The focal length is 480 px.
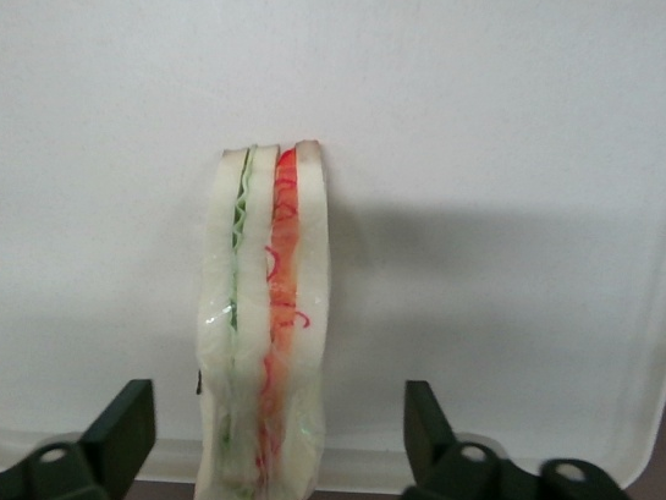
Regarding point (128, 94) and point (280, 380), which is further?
point (128, 94)

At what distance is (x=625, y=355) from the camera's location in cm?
25.2

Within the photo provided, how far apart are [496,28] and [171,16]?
14.3 centimetres

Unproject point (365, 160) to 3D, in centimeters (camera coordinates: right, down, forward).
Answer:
(1.5, -4.2, 22.2)

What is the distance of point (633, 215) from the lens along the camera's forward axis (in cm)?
23.2

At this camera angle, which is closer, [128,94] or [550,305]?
[128,94]

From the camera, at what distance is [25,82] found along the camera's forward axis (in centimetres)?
20.9

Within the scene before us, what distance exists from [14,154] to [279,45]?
13.6 centimetres

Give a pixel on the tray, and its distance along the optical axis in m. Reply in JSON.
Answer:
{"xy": [511, 122], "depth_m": 0.219}

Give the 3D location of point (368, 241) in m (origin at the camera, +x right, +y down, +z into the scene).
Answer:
(0.017, -0.004, 0.233)

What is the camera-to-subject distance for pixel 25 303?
0.238 metres

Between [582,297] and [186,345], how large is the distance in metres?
0.204

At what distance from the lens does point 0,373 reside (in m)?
0.249

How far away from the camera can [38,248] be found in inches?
9.09

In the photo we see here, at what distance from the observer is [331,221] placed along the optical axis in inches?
9.02

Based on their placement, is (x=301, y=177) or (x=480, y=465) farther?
(x=301, y=177)

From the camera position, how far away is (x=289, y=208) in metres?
0.193

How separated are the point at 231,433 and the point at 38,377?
15.4 centimetres
